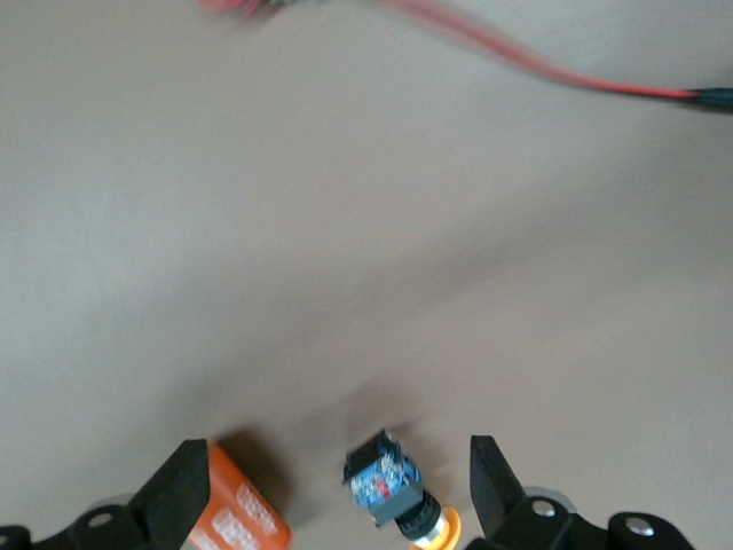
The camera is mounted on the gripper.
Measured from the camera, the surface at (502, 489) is 11.6 cm away.
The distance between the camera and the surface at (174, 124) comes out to 23.3 cm.
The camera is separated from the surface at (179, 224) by 24.6 cm.
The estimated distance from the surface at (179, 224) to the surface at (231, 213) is 3.0 cm.
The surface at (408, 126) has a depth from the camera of 23.5 cm.
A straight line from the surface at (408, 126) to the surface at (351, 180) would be 4.2 cm long.
